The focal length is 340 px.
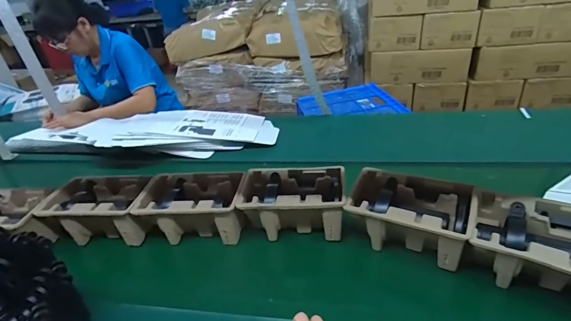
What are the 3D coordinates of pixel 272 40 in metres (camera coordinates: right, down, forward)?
(-0.079, -0.703, 1.961)

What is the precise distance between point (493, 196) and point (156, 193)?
70.3 cm

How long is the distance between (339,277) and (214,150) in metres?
0.58

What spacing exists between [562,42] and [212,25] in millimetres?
1833

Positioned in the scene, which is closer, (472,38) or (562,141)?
(562,141)

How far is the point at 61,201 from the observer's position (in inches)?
31.06

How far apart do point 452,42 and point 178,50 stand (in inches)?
61.56

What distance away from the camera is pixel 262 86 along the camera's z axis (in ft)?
6.81

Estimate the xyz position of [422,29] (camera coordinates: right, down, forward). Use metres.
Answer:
(0.703, -0.673, 1.723)

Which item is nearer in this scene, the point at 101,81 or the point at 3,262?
the point at 3,262

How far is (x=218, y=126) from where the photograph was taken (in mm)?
1205

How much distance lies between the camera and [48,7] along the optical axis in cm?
128.3

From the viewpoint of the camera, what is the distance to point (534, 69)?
169.2 centimetres

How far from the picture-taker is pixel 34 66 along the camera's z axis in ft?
4.50

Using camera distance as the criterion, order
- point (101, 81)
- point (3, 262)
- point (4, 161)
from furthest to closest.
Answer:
1. point (101, 81)
2. point (4, 161)
3. point (3, 262)

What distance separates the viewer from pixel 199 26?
2014mm

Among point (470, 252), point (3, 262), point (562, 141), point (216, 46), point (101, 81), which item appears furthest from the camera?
point (216, 46)

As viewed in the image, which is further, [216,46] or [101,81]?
[216,46]

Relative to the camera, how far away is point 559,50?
1658 millimetres

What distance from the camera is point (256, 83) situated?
2.06 m

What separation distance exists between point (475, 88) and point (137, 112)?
170.8 centimetres

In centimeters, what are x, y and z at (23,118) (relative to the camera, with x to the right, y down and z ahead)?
(-149.3, -24.2, 191.7)

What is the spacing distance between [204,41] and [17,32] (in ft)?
3.17
